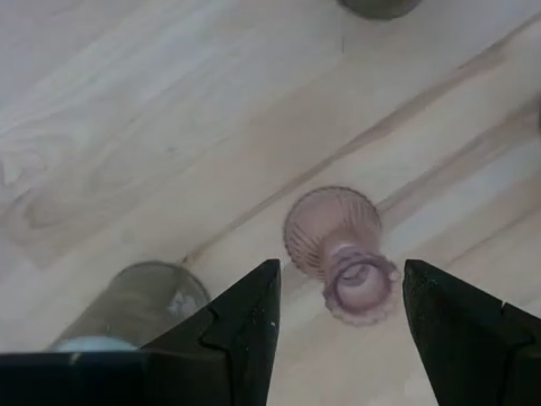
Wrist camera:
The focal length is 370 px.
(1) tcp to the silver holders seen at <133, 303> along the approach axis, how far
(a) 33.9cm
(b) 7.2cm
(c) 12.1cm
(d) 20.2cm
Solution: (b) 7.2cm
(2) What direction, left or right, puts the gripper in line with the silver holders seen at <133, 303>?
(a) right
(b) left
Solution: (b) left
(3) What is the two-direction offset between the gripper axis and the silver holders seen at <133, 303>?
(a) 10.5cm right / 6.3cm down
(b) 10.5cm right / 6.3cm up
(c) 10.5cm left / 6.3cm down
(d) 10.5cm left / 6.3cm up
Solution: (c) 10.5cm left / 6.3cm down
